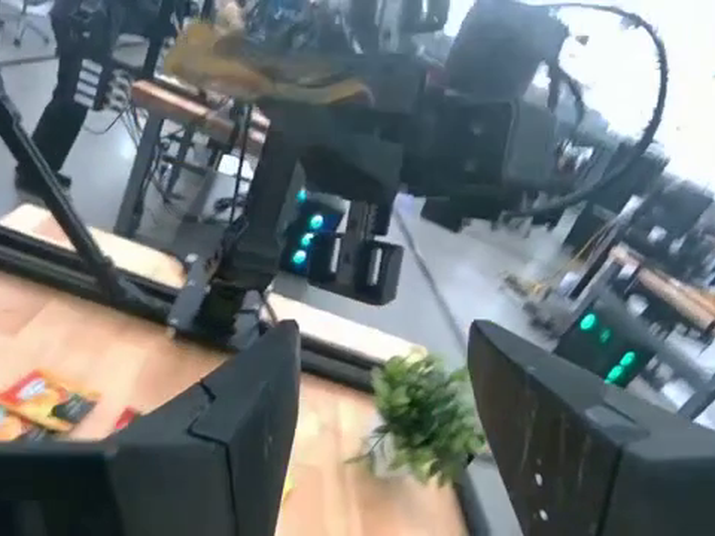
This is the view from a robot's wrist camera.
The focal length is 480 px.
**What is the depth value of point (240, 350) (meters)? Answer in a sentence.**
Along the camera's viewing axis, point (240, 350) is 0.086 meters out.

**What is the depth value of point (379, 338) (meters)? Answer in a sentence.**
Along the camera's viewing axis, point (379, 338) is 0.899 meters out.

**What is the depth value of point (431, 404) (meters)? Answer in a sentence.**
Along the camera's viewing axis, point (431, 404) is 0.564 meters out.

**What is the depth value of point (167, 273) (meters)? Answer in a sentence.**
Along the camera's viewing axis, point (167, 273) is 0.766 meters out.

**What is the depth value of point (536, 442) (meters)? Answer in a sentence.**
Along the camera's viewing axis, point (536, 442) is 0.081 meters out.

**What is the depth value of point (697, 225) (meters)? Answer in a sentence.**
Along the camera's viewing axis, point (697, 225) is 3.876 meters out.

